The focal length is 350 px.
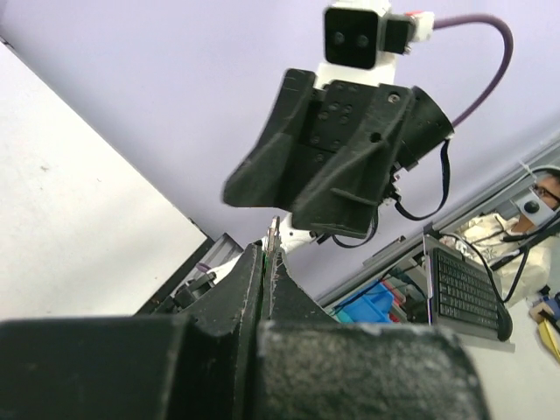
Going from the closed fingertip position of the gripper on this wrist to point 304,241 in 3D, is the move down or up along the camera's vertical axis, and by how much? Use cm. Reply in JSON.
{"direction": "down", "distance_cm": 3.1}

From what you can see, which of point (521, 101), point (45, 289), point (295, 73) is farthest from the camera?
point (521, 101)

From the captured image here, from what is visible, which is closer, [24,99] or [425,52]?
[425,52]

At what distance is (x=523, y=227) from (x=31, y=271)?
0.849m

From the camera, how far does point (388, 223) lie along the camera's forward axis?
2.453 ft

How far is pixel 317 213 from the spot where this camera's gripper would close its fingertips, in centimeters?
5.9

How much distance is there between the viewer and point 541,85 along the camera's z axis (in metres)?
0.566

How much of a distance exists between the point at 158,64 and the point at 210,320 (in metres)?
0.786

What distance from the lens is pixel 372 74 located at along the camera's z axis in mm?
242

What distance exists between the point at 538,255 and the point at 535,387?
1.311m

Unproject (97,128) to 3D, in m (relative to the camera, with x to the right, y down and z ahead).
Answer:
(-0.445, -0.211, 0.841)

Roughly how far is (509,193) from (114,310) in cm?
72.6

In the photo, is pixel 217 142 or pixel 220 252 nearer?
pixel 217 142

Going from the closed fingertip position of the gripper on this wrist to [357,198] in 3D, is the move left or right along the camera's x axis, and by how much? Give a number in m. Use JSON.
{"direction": "right", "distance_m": 0.056}

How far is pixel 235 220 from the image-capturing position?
86.2 centimetres

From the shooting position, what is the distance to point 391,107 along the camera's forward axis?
0.697 ft

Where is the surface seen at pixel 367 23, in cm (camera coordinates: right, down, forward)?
(5.9, -12.5, 22.4)

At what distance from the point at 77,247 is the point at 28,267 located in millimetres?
85

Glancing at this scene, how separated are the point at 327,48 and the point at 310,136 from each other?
67 mm

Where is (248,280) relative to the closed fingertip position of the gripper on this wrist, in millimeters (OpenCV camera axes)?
(-4, 3, -47)

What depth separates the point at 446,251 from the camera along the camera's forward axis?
67.7cm

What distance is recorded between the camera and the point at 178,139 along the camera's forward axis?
2.618ft

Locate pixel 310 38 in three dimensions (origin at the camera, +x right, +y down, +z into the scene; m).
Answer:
(0.060, -0.329, 0.643)

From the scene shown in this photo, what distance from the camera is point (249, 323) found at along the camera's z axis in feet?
0.243

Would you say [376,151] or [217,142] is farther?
[217,142]

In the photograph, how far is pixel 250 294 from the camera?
0.303ft

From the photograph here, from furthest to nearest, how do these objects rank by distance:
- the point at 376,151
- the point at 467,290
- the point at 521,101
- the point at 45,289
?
the point at 467,290 → the point at 521,101 → the point at 45,289 → the point at 376,151
